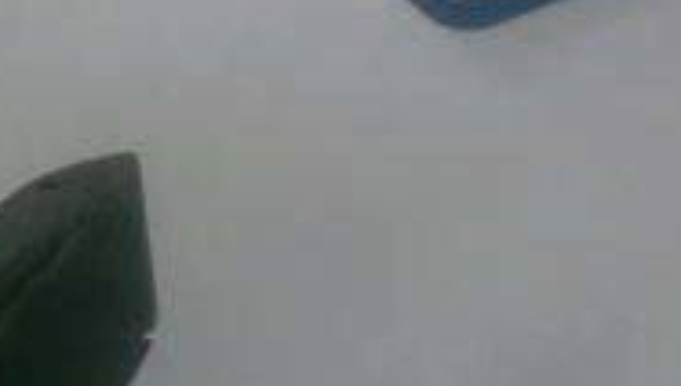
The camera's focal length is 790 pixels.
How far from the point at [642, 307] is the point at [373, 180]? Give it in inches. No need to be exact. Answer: Roughly 3 in.
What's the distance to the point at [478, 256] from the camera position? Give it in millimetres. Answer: About 196 mm from the camera.
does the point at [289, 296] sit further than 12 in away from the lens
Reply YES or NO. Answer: NO
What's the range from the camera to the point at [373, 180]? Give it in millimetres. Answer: 215 mm, roughly.
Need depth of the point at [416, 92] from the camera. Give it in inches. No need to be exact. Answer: The point at [416, 92] sits about 9 in away.
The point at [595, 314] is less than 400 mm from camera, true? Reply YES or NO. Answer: YES
